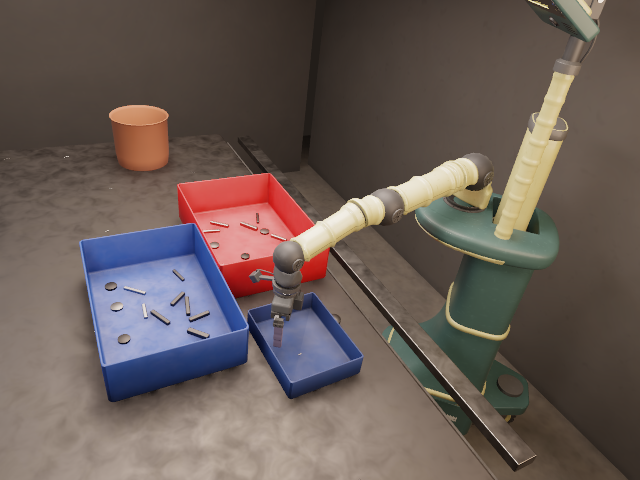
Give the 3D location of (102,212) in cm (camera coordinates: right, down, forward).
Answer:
(-74.9, -9.5, 166.3)

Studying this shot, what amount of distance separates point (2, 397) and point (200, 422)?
42.7 centimetres

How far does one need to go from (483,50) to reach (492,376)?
140.4cm

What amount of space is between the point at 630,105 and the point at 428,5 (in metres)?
1.164

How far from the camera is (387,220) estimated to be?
1.249 m

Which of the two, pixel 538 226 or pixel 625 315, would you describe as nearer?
pixel 538 226

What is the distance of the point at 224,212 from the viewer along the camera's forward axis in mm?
1743

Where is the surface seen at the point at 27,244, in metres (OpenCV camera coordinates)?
(-0.892, 0.014, 1.473)

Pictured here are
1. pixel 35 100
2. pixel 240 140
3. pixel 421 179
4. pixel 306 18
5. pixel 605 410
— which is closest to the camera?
pixel 421 179

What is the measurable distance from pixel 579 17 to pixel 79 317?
1340 millimetres

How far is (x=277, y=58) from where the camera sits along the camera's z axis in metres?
3.220

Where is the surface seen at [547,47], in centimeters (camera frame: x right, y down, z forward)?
(88.1, -74.6, 187.1)

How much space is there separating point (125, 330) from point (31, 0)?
213.9 centimetres

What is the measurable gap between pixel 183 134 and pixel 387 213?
2.336 metres

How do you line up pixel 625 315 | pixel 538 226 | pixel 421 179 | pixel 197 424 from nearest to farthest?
1. pixel 197 424
2. pixel 421 179
3. pixel 538 226
4. pixel 625 315

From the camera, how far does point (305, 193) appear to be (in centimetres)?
350.8

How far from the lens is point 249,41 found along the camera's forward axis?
3.074m

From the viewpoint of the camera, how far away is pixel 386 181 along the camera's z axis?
298.4 centimetres

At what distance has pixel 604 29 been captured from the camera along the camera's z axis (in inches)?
65.74

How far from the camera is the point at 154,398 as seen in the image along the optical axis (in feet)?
3.526

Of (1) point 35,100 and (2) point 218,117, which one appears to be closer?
(1) point 35,100

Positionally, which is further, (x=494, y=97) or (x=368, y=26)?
(x=368, y=26)

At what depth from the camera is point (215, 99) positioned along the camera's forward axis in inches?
125.15
